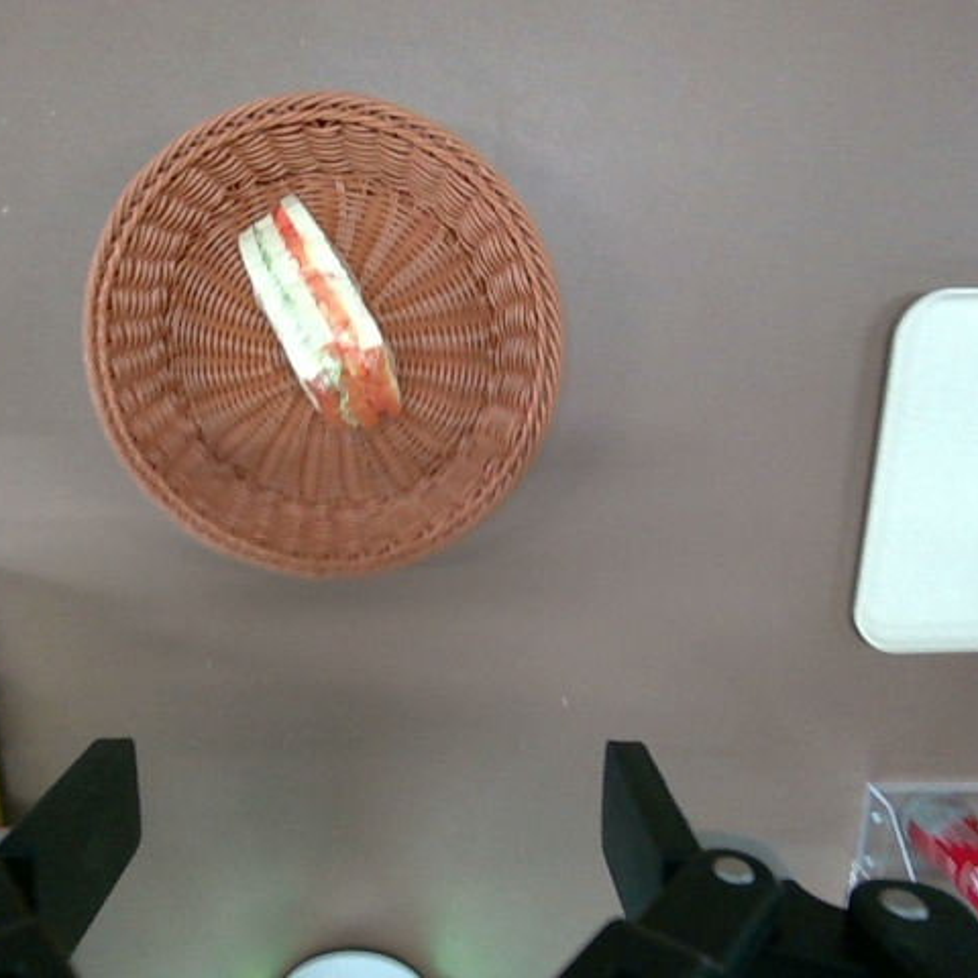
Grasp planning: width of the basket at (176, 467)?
291 millimetres, roughly.

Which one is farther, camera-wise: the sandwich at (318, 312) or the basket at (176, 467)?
The basket is the more distant one.

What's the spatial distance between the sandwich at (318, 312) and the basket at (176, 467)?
162 millimetres

